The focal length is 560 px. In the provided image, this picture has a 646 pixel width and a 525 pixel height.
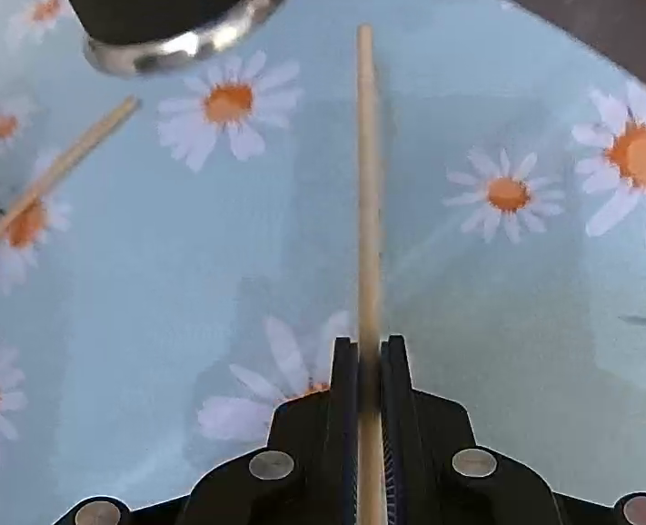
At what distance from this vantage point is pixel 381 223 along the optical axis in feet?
0.58

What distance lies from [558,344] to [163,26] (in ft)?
0.66

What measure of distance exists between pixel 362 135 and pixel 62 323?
12.6 centimetres

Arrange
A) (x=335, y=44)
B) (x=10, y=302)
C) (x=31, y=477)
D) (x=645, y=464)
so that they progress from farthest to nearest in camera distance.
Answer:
(x=335, y=44)
(x=10, y=302)
(x=31, y=477)
(x=645, y=464)

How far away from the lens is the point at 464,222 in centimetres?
17.1

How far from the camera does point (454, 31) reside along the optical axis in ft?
0.69

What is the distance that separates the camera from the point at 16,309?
0.19 meters

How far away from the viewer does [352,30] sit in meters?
0.22

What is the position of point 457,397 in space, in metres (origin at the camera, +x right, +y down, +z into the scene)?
(0.036, 0.037, 0.147)

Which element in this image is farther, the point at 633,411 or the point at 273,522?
the point at 633,411

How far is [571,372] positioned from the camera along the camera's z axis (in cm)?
14.3

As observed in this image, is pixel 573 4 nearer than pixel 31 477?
No

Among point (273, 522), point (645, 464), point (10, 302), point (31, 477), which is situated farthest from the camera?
point (10, 302)

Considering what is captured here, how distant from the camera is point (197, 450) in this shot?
0.15m

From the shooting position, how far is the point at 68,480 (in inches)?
6.20

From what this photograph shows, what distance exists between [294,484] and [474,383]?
8.2 cm

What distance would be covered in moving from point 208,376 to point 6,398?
0.08m

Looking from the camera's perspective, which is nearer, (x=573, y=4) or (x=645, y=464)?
(x=645, y=464)

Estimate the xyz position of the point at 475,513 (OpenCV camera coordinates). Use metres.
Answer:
(0.022, 0.038, 0.076)

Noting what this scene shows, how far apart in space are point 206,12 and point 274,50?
0.119 feet

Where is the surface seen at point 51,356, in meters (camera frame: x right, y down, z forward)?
(-0.096, 0.035, 0.180)

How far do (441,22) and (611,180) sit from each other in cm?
10.0

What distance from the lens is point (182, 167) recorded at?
8.12 inches
